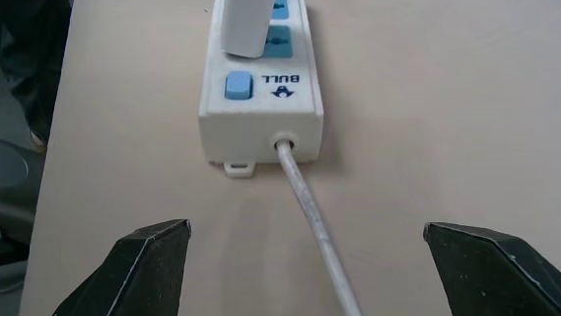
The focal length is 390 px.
Input: Estimate how far from the lens the power strip located at (260, 101) is. Round it.
Output: about 17 cm
